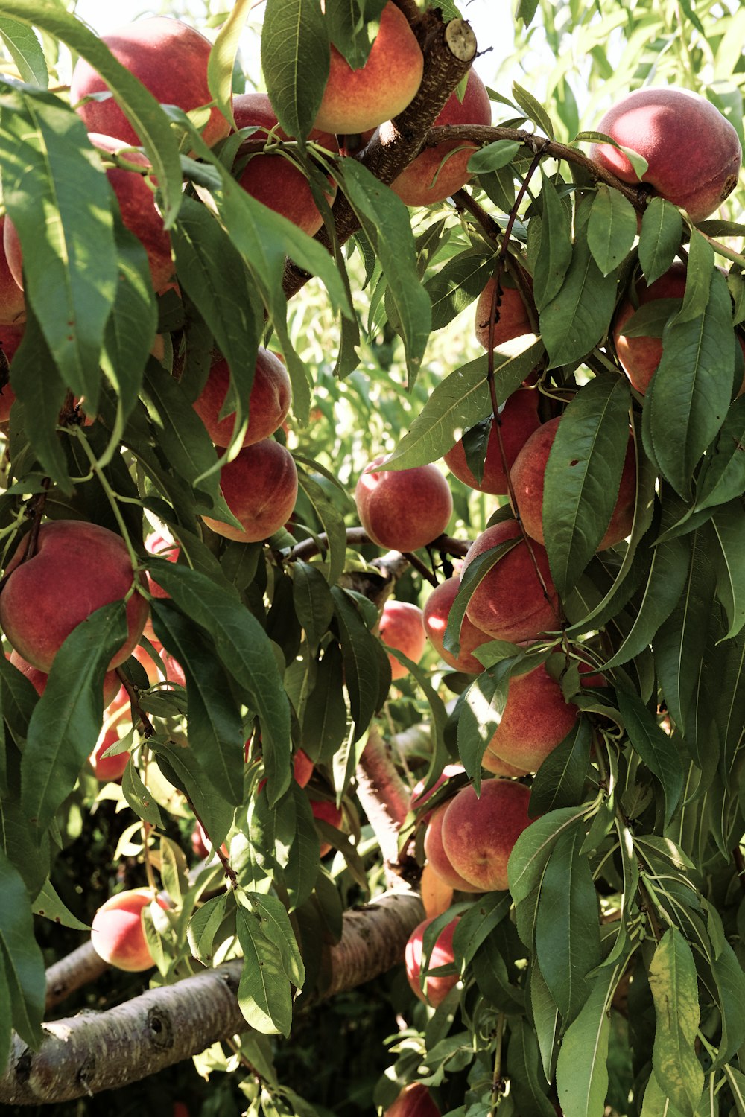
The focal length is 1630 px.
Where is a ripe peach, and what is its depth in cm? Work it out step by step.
Pixel: (156, 71)
Opposite edges: (71, 93), (207, 62)
Apparent span = √((207 − 71)² + (93 − 62)²) = 139 px
Actual span ≈ 7.4 cm
Distance = focal length × actual span / apparent span = 1630 × 7.4 / 139 = 86.8 cm
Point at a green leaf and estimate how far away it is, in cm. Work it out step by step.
Pixel: (68, 713)
Opposite edges: (33, 820), (115, 601)
Apparent span = √((115 − 33)² + (820 − 601)²) = 234 px
Actual span ≈ 10.6 cm
Distance = focal length × actual span / apparent span = 1630 × 10.6 / 234 = 73.8 cm
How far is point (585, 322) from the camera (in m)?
0.92
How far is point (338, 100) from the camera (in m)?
0.85
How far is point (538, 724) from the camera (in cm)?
103.0
